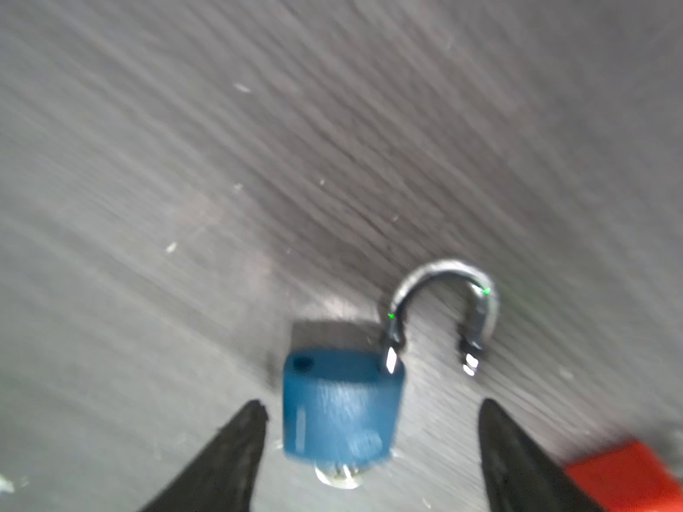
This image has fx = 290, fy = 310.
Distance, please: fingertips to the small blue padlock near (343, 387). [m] 0.016
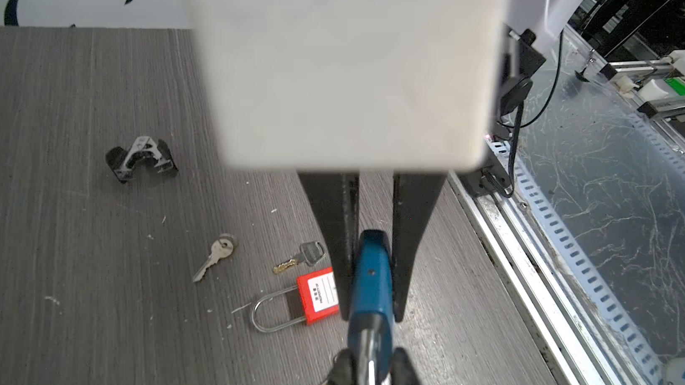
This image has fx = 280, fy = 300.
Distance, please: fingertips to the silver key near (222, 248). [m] 0.220
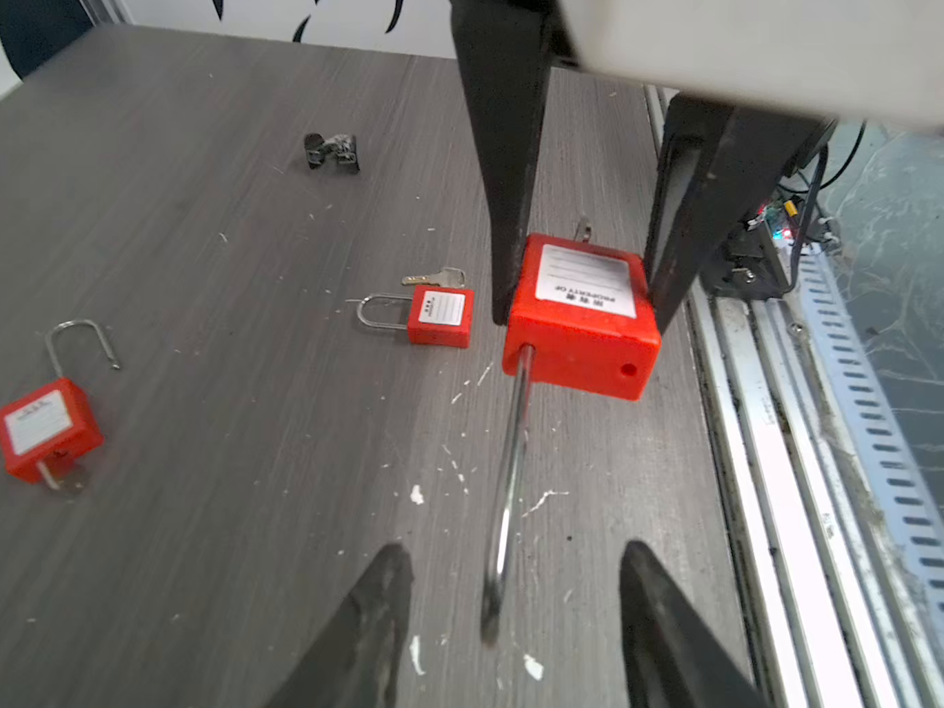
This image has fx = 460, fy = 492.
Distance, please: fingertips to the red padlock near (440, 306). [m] 0.260
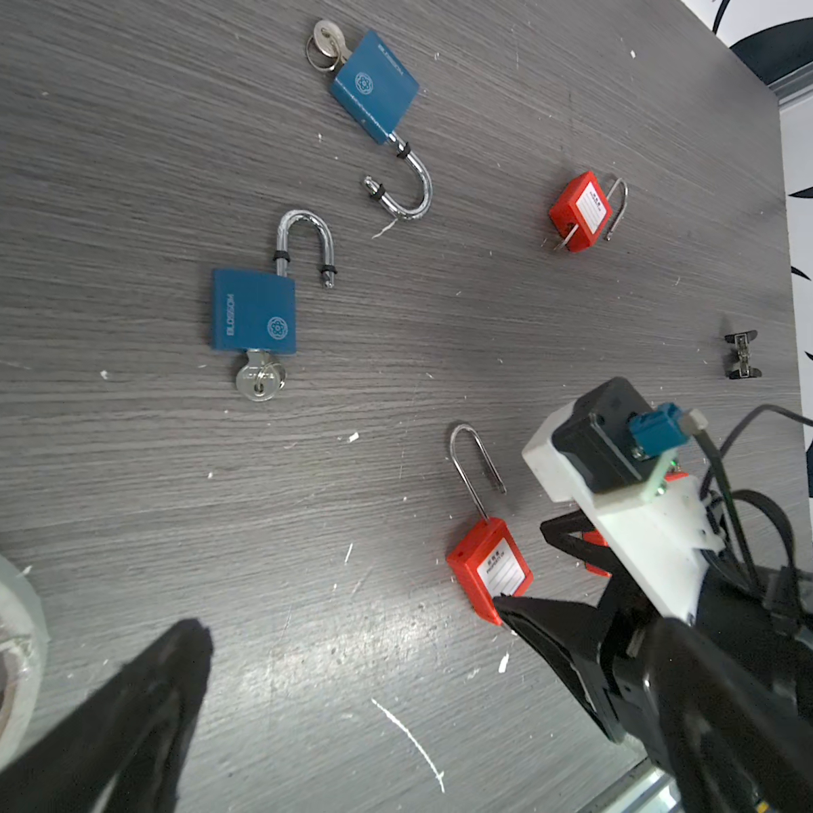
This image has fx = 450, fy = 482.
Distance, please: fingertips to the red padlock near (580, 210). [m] 0.328
